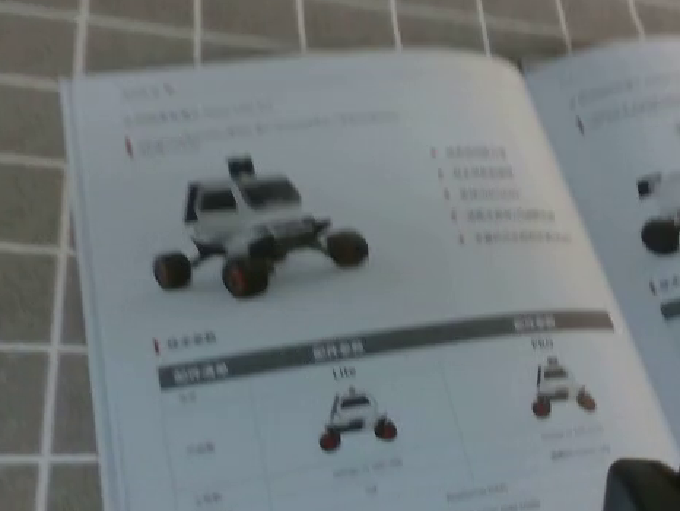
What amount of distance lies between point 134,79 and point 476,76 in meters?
0.17

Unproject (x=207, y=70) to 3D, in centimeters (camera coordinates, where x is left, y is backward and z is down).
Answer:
(5.9, -40.0, -8.2)

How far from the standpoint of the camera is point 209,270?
338 mm

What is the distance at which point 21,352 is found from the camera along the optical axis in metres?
0.31

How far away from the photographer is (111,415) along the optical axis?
11.79 inches

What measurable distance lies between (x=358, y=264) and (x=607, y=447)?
0.12 meters

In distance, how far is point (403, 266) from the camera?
36.2 centimetres

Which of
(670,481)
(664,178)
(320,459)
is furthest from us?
(664,178)

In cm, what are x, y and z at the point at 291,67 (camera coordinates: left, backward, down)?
(2.2, -40.9, -8.6)

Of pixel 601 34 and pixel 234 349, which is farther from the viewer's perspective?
pixel 601 34

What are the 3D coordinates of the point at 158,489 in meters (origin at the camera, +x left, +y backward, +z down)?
(0.060, -0.289, 0.078)

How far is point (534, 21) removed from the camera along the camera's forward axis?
0.49 meters

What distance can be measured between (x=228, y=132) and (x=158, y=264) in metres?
0.08

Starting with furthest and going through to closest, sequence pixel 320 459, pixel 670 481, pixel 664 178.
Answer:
pixel 664 178 > pixel 320 459 > pixel 670 481

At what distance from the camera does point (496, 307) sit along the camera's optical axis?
0.36 metres

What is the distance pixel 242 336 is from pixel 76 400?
0.207 feet

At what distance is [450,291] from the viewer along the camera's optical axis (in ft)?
1.19

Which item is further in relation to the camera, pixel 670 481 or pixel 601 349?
pixel 601 349

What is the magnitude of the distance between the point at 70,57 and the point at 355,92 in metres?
0.12

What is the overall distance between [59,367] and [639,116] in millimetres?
289

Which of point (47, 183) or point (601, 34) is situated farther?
point (601, 34)

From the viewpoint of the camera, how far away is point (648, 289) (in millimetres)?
373

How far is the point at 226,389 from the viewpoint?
313mm
